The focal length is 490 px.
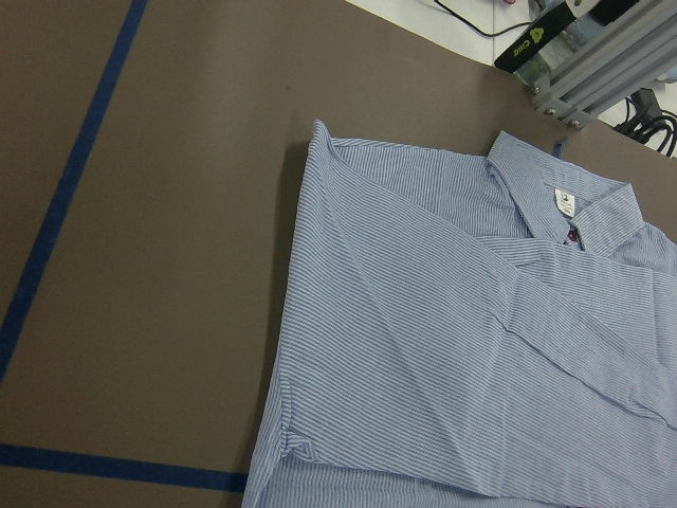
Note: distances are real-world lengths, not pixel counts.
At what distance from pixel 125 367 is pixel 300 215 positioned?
0.149 metres

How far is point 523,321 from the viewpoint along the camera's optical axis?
16.12 inches

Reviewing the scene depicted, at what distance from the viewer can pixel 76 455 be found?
0.259 metres

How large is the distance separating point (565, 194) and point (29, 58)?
459 millimetres

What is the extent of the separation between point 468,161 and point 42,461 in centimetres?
38.2

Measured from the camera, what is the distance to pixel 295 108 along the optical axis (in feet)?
1.273

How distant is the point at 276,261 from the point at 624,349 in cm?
33.1

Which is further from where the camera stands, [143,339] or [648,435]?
[648,435]

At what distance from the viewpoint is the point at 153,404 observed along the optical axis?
28.2 centimetres

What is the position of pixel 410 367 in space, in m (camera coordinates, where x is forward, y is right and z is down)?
(0.356, 0.052, 0.080)

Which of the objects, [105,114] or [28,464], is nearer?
[28,464]

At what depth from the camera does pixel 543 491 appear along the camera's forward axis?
1.200 feet

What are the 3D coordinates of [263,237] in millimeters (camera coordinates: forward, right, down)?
(342, -52, -13)

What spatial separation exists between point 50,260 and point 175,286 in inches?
2.77

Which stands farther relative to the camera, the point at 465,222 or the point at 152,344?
the point at 465,222

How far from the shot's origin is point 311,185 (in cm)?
35.6

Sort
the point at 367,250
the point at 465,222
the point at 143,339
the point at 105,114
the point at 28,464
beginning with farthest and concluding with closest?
1. the point at 465,222
2. the point at 367,250
3. the point at 105,114
4. the point at 143,339
5. the point at 28,464

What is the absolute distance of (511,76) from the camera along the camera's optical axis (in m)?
0.503

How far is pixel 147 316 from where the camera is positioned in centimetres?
29.5

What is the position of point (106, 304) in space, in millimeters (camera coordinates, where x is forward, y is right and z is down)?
(288, -136, 28)

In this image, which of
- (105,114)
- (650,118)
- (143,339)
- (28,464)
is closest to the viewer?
(28,464)

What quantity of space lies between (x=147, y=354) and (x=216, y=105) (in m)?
0.183

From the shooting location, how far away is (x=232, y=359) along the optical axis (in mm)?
307
